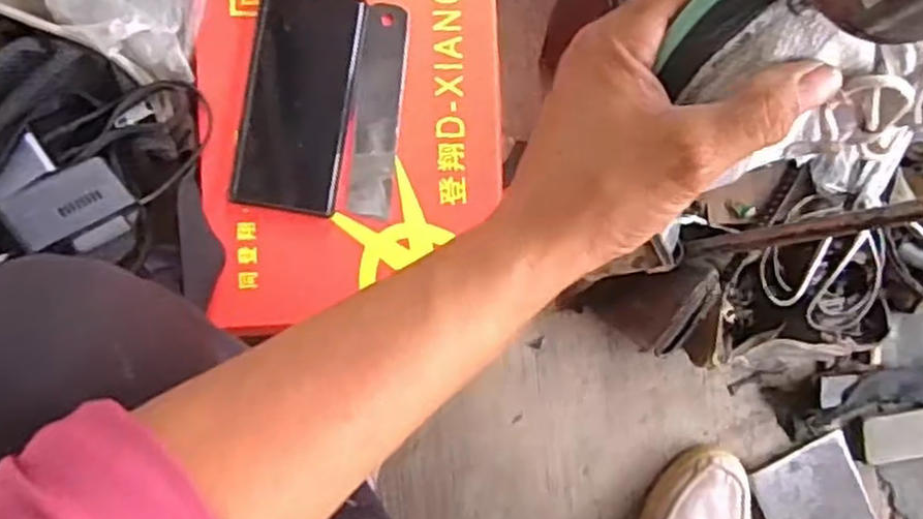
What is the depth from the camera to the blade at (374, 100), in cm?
60.2
